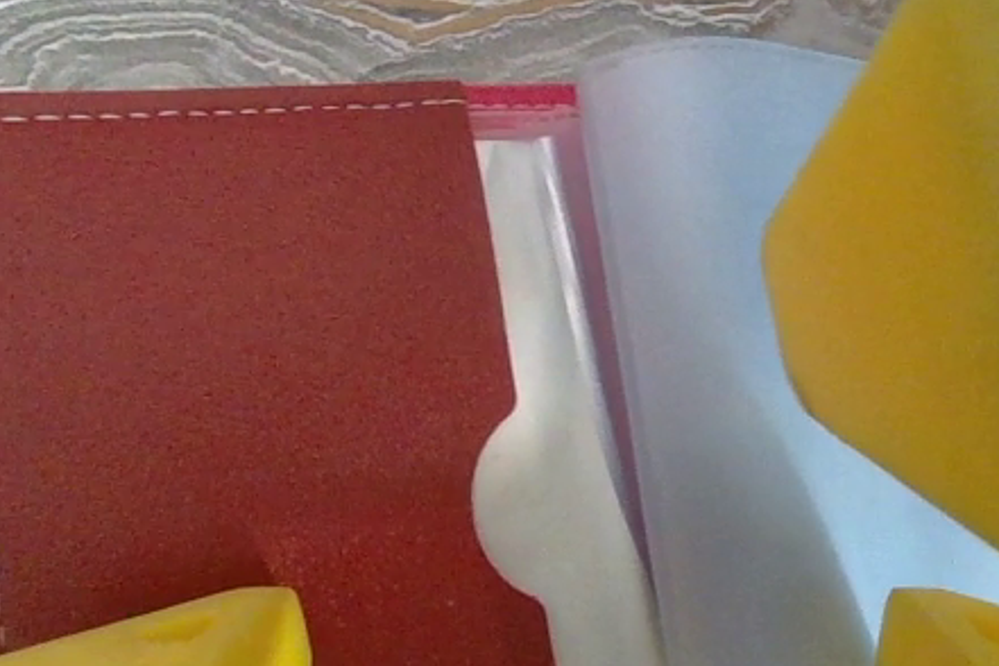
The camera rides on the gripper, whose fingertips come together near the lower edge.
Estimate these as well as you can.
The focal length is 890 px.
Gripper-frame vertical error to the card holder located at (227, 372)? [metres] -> up 0.023
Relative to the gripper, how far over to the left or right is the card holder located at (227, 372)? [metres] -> left 0.040
